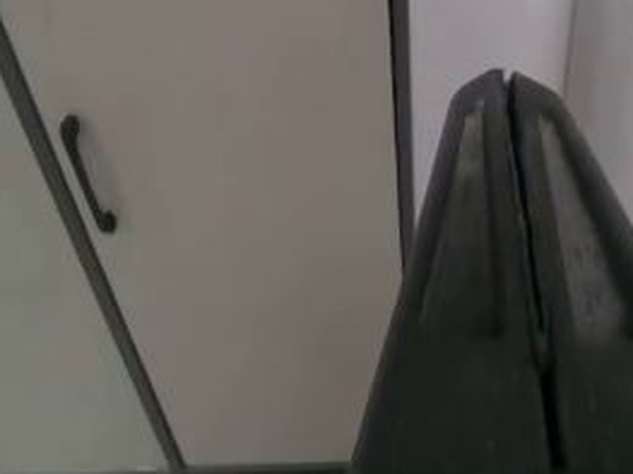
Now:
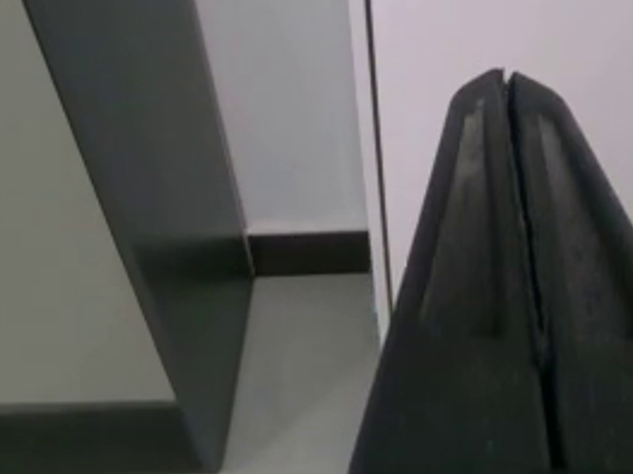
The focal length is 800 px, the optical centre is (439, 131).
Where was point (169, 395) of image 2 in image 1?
hidden
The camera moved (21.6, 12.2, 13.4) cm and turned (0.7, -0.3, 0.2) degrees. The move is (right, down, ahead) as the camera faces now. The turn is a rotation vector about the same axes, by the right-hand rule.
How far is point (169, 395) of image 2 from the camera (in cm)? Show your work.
Match in image 1: hidden, so can't triangulate
Depth ≈ 70.8 cm
